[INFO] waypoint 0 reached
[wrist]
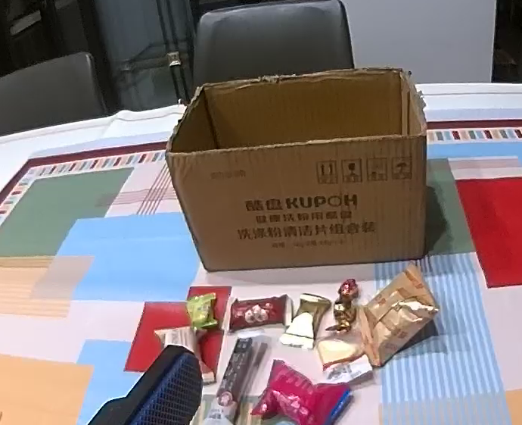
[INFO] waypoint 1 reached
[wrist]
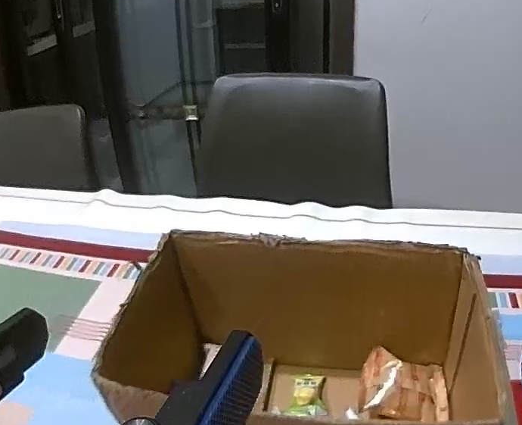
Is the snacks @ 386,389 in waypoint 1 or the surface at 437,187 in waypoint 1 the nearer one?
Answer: snacks @ 386,389 in waypoint 1
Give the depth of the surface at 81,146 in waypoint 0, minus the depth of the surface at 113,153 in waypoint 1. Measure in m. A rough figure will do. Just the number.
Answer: -1.02
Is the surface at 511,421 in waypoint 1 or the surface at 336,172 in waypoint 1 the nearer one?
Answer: surface at 511,421 in waypoint 1
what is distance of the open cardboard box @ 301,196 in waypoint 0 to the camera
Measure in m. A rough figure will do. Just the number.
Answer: 0.41
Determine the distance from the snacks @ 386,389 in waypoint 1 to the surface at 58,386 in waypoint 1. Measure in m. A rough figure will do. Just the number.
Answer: 0.33
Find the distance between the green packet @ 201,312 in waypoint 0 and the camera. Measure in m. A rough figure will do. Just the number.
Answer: 0.44
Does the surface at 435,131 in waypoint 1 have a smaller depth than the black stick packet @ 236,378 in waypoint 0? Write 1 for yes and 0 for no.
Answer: 0
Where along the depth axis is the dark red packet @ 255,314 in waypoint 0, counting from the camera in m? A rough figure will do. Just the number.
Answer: 0.42
